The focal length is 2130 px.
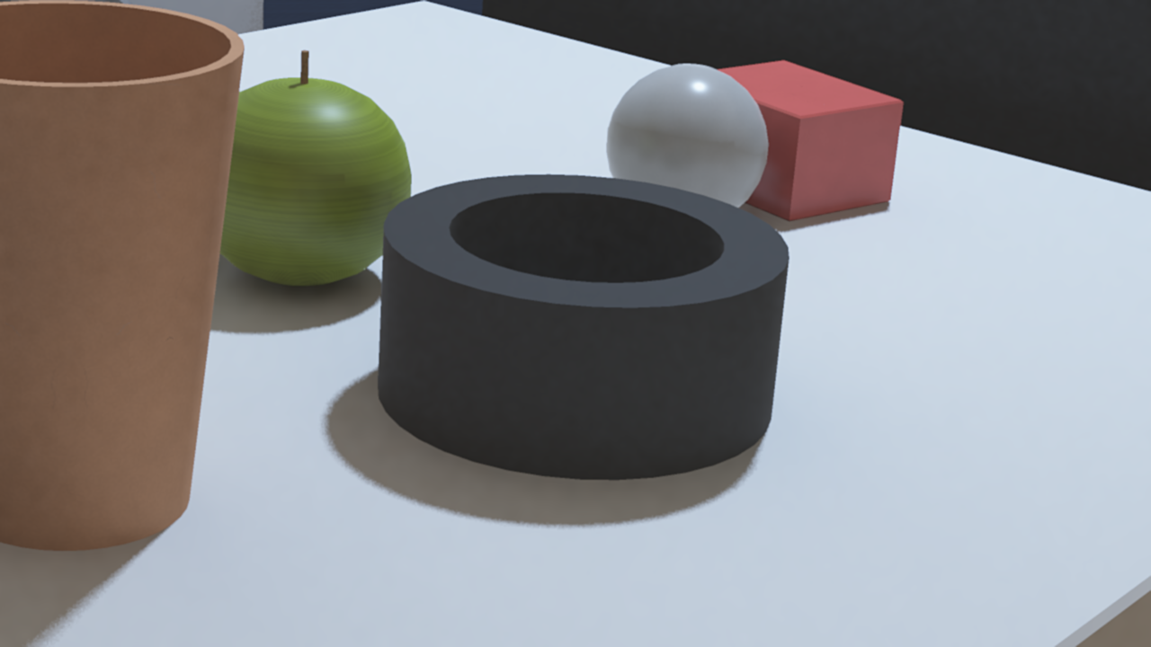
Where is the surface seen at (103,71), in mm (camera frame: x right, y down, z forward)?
(-115, -61, 520)

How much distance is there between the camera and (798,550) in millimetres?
524

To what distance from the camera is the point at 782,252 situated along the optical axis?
1.922 feet

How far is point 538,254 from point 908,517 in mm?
144

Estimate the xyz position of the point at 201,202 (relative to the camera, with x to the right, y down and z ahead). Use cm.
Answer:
(-8.4, -2.7, 47.9)

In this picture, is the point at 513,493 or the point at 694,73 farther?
the point at 694,73

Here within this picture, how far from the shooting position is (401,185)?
2.155 feet

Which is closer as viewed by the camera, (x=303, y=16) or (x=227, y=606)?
(x=227, y=606)

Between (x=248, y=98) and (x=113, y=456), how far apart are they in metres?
0.189

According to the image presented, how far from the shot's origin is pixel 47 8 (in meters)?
0.514

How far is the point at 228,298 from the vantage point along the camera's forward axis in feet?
2.156

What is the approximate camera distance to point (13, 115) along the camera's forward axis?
1.469 feet

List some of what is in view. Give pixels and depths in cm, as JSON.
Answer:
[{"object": "box", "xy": [821, 141], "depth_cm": 76.4}]

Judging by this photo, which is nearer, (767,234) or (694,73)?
(767,234)

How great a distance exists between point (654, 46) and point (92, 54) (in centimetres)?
55.6

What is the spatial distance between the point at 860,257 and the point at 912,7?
250 mm

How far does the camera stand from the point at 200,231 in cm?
48.3

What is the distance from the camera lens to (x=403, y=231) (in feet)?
1.903
